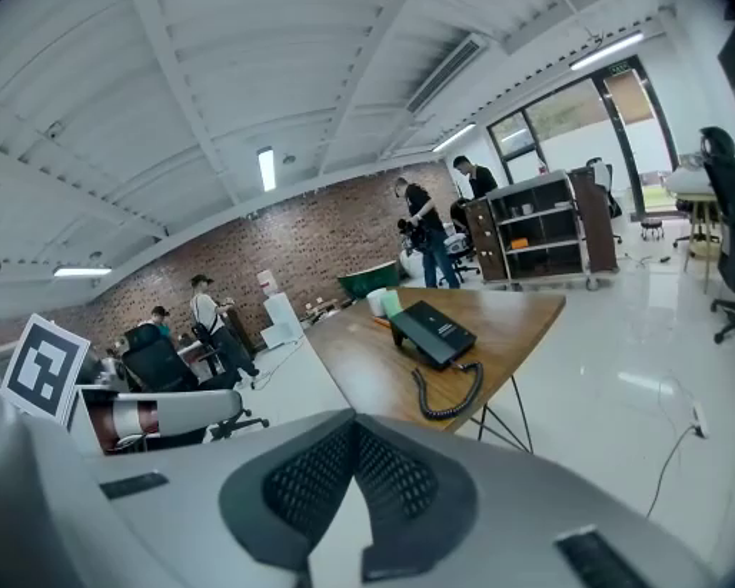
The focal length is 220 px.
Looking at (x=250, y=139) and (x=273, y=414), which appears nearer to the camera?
(x=273, y=414)

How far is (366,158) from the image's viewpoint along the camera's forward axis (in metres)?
3.96

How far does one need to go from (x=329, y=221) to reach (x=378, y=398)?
12.818 ft

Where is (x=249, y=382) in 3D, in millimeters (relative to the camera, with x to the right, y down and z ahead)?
(-1462, 1101, 2338)

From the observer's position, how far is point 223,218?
3.17m

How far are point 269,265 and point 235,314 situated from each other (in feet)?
3.43

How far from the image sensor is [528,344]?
1.202 ft

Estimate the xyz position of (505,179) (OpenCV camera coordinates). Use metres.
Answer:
(2.682, -2.224, 3.577)

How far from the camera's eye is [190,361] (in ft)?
9.12

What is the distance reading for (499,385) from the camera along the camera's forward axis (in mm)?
329

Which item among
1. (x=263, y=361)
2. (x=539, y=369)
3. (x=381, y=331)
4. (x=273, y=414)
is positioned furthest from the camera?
(x=263, y=361)

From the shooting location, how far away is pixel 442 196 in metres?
4.67

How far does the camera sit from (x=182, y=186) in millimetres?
2180

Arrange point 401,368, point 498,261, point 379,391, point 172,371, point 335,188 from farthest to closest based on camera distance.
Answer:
point 335,188, point 498,261, point 172,371, point 401,368, point 379,391

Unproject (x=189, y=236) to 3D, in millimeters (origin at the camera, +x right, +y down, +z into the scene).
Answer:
(-3027, -1019, 2979)

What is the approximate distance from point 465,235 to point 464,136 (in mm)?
2725

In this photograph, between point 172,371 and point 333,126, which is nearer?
point 172,371

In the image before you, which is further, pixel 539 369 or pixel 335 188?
pixel 335 188

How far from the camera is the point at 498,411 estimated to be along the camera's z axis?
0.92m

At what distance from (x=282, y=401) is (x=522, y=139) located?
17.614 ft

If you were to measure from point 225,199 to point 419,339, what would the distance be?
13.409ft

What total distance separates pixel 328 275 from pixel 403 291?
3.02 metres

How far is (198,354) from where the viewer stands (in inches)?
111.71
